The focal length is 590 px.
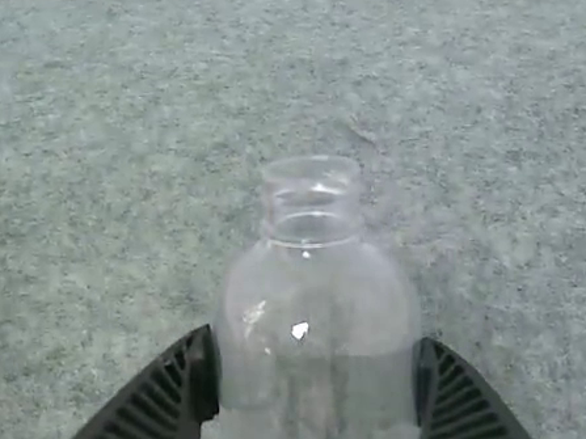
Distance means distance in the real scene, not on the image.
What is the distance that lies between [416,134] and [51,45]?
0.199m

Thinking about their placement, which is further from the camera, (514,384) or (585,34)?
(585,34)

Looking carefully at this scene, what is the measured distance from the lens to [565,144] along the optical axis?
265 millimetres

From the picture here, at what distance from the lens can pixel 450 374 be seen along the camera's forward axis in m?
0.113

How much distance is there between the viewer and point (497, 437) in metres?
0.093

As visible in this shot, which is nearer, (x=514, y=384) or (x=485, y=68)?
(x=514, y=384)

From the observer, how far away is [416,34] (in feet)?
1.033

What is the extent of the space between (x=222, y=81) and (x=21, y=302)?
141 mm

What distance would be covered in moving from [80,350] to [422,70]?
0.674 ft

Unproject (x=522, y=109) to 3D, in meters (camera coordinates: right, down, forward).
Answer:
(0.108, -0.052, 0.279)

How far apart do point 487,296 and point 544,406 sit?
0.043 metres

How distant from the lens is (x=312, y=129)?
0.277 m

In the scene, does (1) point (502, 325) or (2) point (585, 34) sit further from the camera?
(2) point (585, 34)

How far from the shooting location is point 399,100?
286mm

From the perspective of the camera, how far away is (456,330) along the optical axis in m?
0.214

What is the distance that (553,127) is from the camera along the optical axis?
0.271 m

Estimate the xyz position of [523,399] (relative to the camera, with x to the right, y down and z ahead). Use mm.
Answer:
(78, 61, 198)
